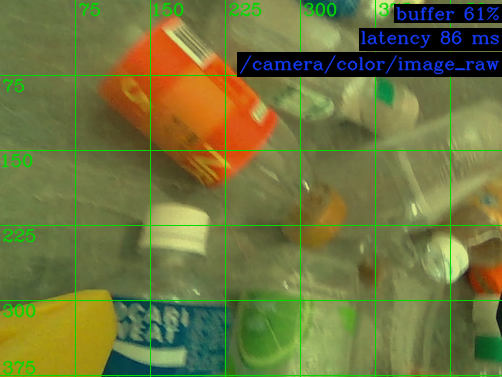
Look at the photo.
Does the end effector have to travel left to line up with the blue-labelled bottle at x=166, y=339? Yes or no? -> yes
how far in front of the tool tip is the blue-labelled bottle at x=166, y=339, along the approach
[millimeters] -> 34 millimetres
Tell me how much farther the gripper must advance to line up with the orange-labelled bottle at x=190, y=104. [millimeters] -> 110 millimetres
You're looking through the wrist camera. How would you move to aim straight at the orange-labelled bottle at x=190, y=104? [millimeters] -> 55 millimetres to the left; 11 millimetres up
